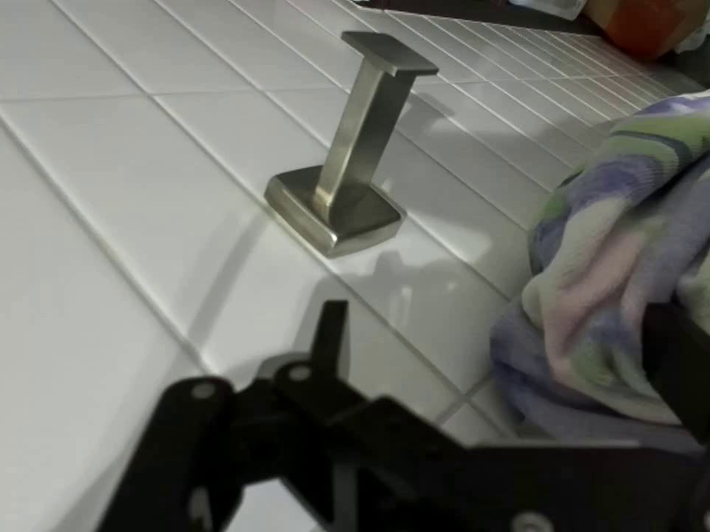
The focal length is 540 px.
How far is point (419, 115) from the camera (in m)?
0.42
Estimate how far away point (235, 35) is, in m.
0.40
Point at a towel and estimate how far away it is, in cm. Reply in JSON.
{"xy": [610, 273], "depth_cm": 18.1}
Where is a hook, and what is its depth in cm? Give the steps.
Pixel: (364, 141)
Opposite edges: (312, 247), (411, 49)
Apparent size = sqrt((411 - 312)**2 + (247 - 49)**2) = 221 px
True size ~ 9.5 cm
Distance = focal length * true size / apparent size = 540 * 9.5 / 221 = 23.2 cm
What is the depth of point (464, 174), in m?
0.38
